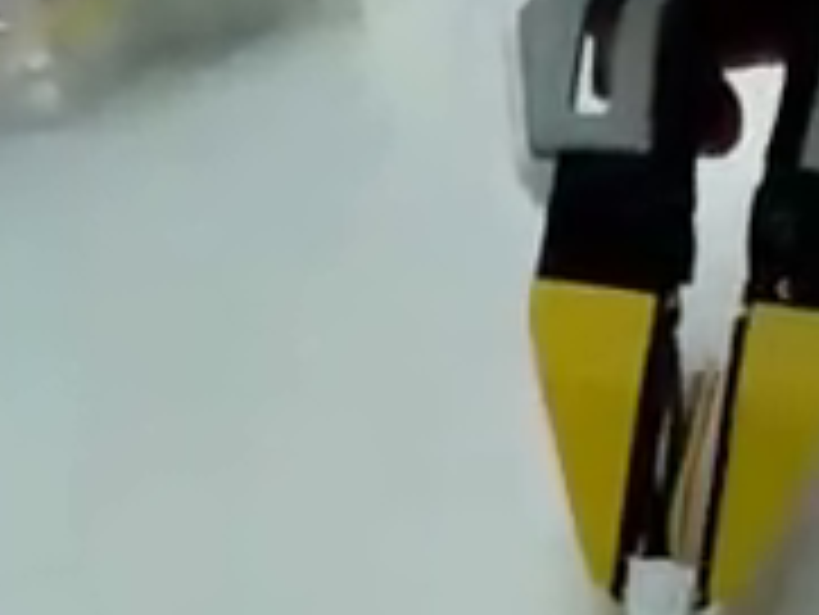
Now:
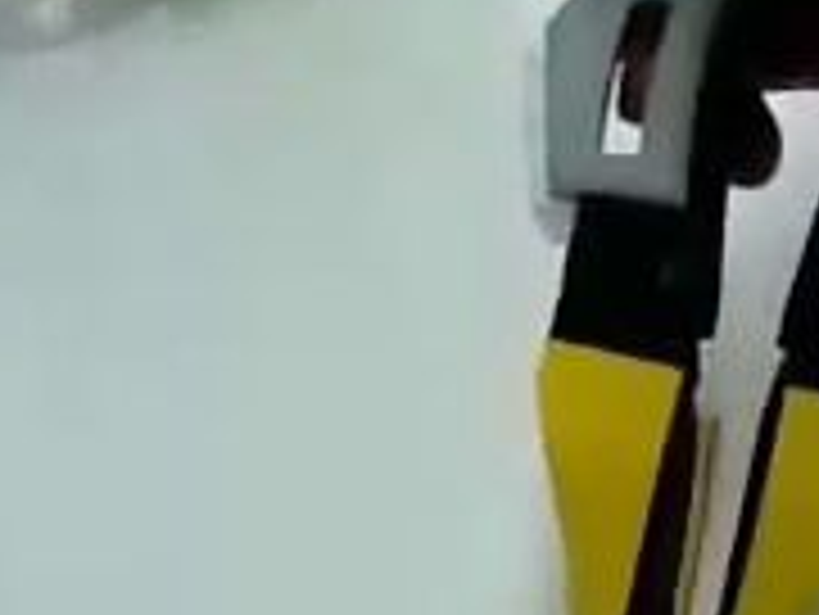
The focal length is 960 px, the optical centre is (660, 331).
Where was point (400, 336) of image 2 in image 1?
[255, 399]
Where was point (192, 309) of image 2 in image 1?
[111, 378]
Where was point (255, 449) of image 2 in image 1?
[137, 490]
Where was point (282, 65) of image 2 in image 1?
[221, 151]
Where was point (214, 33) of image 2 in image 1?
[173, 118]
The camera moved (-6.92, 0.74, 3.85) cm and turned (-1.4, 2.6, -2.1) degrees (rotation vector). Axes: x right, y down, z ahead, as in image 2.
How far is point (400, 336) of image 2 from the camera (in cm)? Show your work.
In image 1: (255, 399)
Lens distortion: too large to triangulate
Depth ≈ 21.6 cm
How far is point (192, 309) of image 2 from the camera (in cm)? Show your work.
In image 1: (111, 378)
Lens distortion: too large to triangulate
Depth ≈ 22.7 cm
